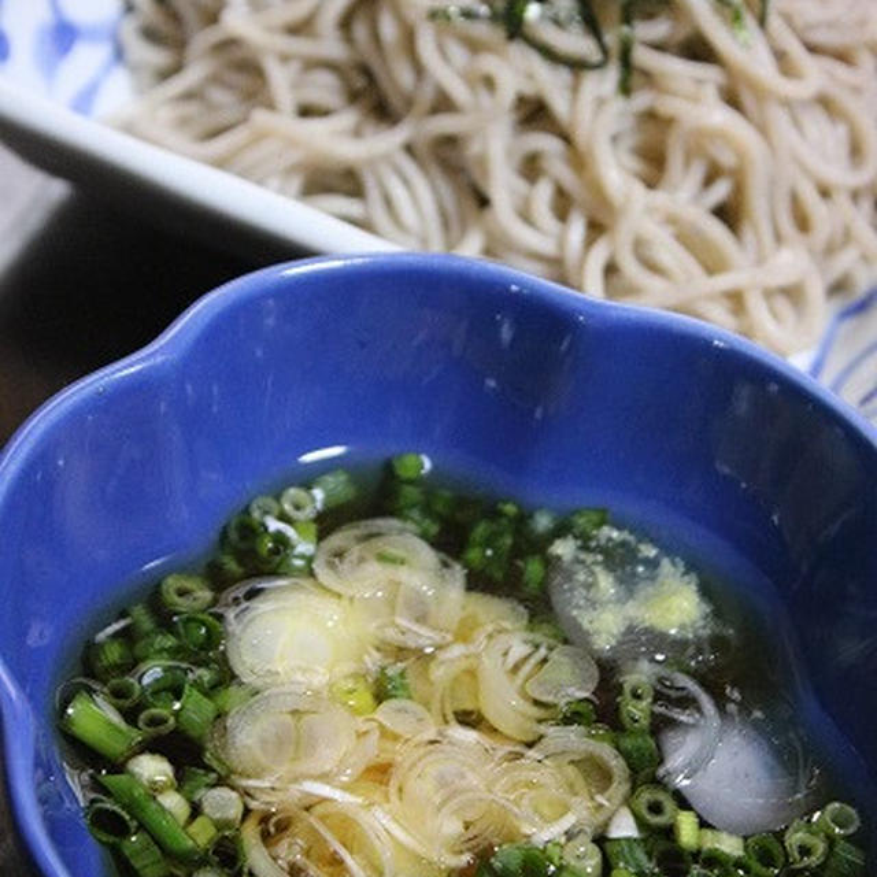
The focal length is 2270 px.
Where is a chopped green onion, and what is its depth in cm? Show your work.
Location: (151, 816)
Endpoints: (100, 774), (196, 858)
Span in the image = √((196 - 100)² + (858 - 774)²) = 128 px
Actual span ≈ 1.4 cm
Depth = focal length · actual span / span in the image = 2270 · 1.4 / 128 = 24.8 cm
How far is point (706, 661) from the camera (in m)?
0.28
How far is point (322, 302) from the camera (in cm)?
28.8
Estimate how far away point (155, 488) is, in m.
0.28
